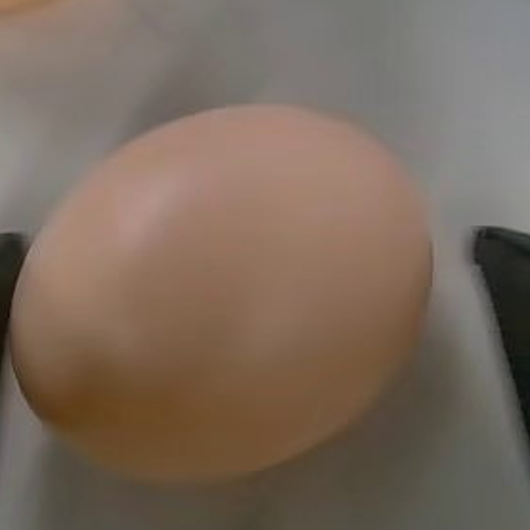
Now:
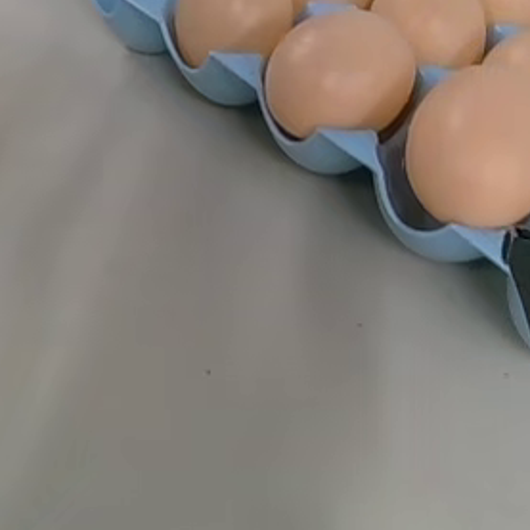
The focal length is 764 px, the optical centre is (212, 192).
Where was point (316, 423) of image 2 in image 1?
out of view
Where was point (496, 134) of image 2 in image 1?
out of view
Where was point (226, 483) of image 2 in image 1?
out of view
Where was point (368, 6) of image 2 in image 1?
out of view
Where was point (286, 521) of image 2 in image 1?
out of view
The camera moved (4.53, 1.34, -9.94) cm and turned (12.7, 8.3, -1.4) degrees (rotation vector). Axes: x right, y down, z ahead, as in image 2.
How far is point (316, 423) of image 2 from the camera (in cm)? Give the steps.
Same point in image 1: out of view, so can't triangulate
Estimated depth ≈ 18.5 cm
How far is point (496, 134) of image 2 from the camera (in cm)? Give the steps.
Same point in image 1: out of view, so can't triangulate
Estimated depth ≈ 20.7 cm
